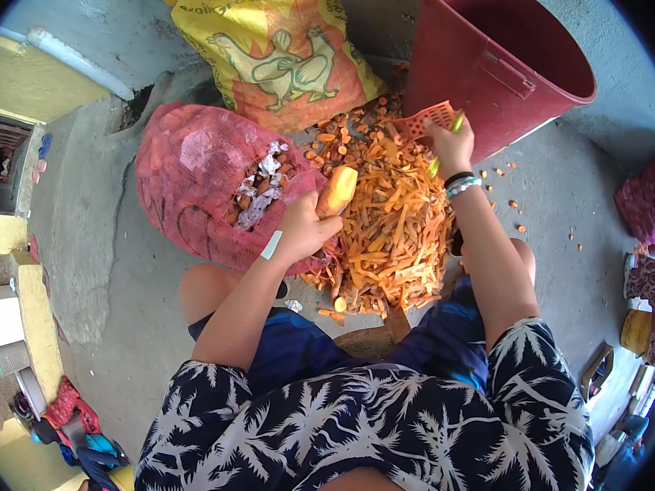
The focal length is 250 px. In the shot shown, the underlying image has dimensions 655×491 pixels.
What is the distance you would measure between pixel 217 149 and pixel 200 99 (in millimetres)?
530

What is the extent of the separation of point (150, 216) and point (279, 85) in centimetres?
54.6

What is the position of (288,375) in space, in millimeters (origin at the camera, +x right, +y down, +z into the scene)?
(-58, 198, 343)

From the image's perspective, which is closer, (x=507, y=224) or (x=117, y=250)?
(x=507, y=224)

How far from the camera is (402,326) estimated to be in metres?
0.561

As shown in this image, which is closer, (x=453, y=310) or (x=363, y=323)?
(x=453, y=310)

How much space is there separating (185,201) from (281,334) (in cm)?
45.9

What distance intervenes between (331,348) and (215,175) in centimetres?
51.6

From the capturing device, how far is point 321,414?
0.201m

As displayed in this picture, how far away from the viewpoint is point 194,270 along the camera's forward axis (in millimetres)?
374

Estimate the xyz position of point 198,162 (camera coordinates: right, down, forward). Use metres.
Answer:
(-0.341, -0.224, 0.585)

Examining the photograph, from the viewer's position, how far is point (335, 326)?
2.588 ft

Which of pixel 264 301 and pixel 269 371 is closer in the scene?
pixel 264 301

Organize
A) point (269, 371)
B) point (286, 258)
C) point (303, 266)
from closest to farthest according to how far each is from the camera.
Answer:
1. point (286, 258)
2. point (269, 371)
3. point (303, 266)

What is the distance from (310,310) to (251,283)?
53.4 cm

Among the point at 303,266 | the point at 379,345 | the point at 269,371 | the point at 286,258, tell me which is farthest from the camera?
the point at 303,266

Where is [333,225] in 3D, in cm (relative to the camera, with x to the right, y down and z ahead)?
(0.8, -2.4, 31.0)

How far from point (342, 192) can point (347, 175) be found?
26 millimetres

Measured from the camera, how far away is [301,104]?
614mm

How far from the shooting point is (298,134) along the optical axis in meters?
0.803

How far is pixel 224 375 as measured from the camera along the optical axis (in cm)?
24.2

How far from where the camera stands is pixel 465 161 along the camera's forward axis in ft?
0.954

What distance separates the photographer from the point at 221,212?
2.091ft
